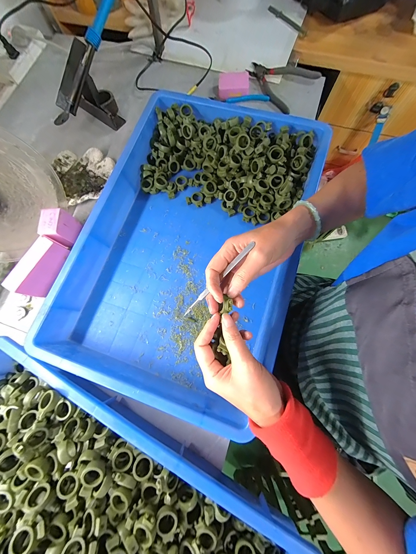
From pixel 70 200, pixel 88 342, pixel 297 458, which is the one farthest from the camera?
pixel 70 200

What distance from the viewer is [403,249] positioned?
222 mm

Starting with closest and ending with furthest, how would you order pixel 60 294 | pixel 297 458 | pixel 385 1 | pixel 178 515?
pixel 297 458, pixel 178 515, pixel 60 294, pixel 385 1

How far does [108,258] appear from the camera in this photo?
434 millimetres

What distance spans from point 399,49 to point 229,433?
0.97m

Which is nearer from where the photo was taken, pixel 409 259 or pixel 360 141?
pixel 409 259

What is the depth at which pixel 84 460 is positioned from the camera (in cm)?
27.5

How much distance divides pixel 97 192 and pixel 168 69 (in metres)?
0.44

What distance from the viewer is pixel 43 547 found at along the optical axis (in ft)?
0.88

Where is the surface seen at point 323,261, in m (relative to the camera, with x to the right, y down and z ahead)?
(0.638, -0.088, 1.152)

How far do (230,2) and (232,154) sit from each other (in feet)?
1.82

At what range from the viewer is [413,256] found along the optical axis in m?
0.19

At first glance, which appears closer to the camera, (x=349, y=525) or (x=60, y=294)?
(x=349, y=525)

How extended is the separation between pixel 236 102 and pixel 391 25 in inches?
19.35

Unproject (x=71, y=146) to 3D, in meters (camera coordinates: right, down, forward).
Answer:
(-0.340, -0.324, 0.518)

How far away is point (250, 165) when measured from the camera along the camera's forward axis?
42.0cm

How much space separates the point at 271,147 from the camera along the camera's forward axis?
407mm

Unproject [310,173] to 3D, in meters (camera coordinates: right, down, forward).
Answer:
(0.195, -0.197, 0.395)

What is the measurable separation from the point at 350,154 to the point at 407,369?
2.911 ft

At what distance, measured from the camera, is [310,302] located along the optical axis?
424 mm

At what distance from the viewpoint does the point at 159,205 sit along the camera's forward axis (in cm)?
45.5

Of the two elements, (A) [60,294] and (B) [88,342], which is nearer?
(A) [60,294]

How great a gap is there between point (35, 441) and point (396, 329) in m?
0.46
